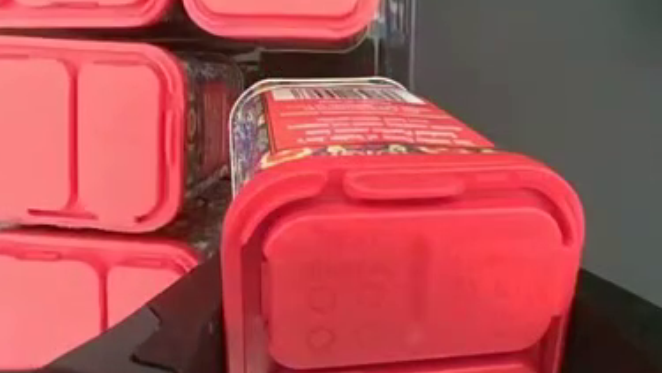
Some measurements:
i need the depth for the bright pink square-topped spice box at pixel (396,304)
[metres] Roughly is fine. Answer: 0.07
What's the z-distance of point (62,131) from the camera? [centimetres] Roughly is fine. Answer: 14
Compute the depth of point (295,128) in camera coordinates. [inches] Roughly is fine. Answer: 4
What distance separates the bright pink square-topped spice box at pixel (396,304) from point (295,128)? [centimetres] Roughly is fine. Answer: 3
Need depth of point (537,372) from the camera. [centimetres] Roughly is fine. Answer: 8
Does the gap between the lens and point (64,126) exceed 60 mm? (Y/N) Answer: Y
